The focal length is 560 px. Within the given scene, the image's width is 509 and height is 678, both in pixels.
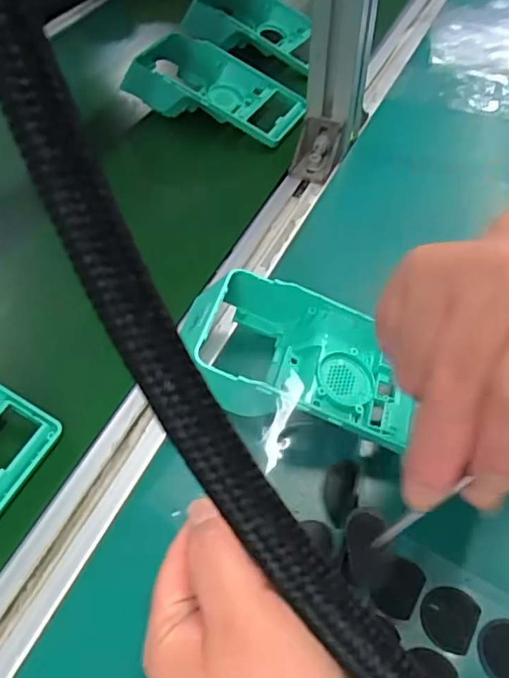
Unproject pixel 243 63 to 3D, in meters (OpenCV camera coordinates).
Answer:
(-0.014, -0.291, 0.590)

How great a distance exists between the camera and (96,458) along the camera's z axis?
336mm

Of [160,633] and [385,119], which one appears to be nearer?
[160,633]

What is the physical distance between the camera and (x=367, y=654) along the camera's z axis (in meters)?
0.27

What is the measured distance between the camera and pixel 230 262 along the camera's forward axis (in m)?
0.44

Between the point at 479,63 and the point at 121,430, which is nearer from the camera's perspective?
the point at 121,430

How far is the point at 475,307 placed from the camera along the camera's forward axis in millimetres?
180

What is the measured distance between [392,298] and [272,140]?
0.37 metres

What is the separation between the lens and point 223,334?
401 mm

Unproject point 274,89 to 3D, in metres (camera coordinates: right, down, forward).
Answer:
(0.018, -0.256, 0.576)

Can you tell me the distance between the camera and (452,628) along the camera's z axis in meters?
0.28

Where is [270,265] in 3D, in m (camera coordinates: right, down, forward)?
(0.011, -0.057, 0.437)

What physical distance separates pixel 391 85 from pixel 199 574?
0.56m

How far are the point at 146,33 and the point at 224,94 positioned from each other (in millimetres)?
283

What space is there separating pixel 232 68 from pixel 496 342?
515 millimetres

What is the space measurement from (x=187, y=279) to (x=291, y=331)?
0.876 feet

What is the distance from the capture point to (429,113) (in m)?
0.58

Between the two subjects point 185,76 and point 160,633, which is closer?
point 160,633

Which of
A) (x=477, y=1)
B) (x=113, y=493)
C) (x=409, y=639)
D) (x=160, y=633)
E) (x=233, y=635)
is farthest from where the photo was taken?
(x=477, y=1)

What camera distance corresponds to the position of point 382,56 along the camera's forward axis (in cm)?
65.0

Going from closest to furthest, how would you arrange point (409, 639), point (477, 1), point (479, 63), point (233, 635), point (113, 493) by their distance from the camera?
point (233, 635)
point (409, 639)
point (113, 493)
point (479, 63)
point (477, 1)

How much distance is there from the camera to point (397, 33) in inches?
26.69

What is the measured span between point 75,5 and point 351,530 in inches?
33.39
